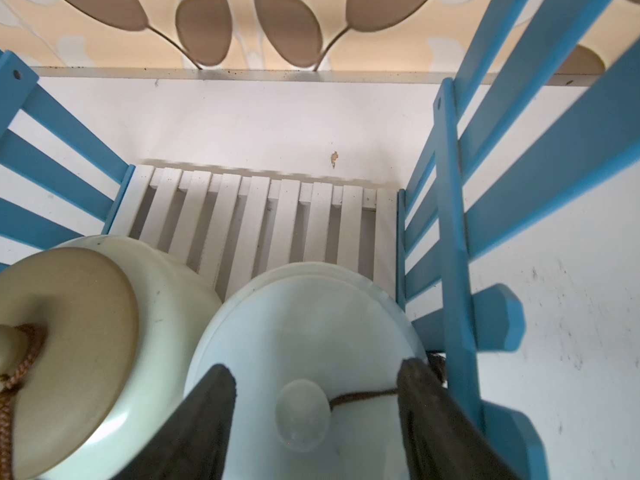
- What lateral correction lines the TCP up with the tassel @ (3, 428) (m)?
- Left 0.129 m
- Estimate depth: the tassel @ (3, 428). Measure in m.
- 0.121 m
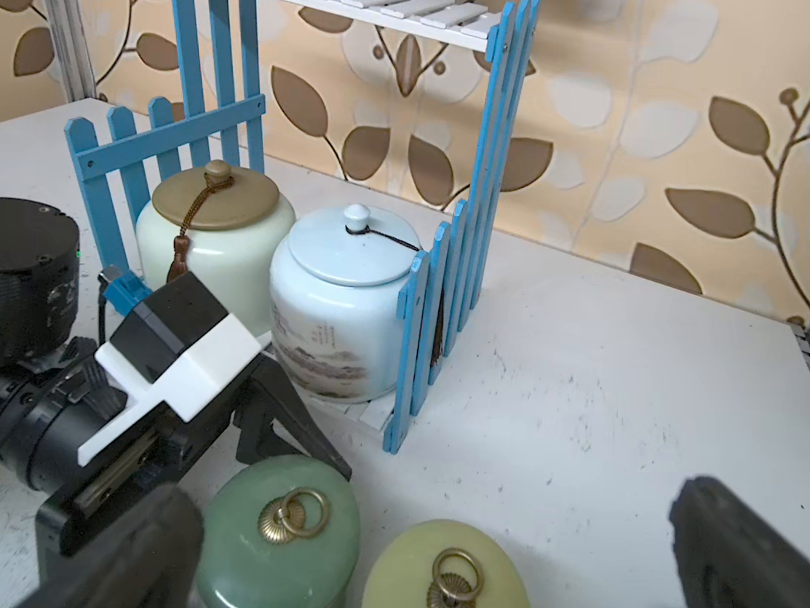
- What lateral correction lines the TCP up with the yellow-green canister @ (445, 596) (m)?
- Right 0.006 m
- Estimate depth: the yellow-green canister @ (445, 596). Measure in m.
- 0.218 m
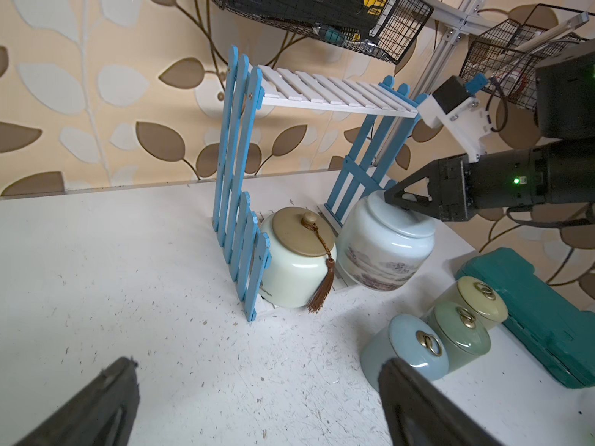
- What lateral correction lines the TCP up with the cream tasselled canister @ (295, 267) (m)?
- Right 0.047 m
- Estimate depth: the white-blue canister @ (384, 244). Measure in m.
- 0.346 m
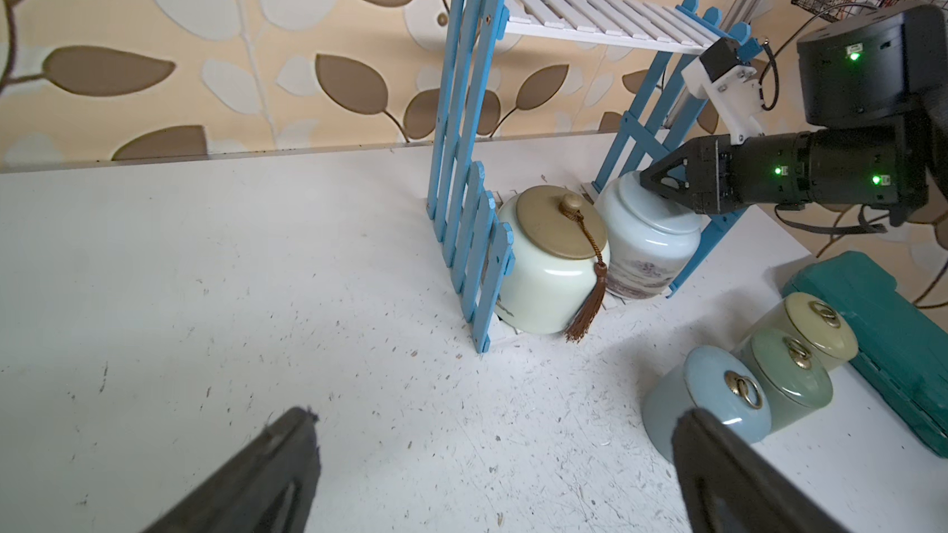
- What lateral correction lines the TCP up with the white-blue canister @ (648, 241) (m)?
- Right 0.159 m
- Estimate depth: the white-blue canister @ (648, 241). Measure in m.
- 0.399 m
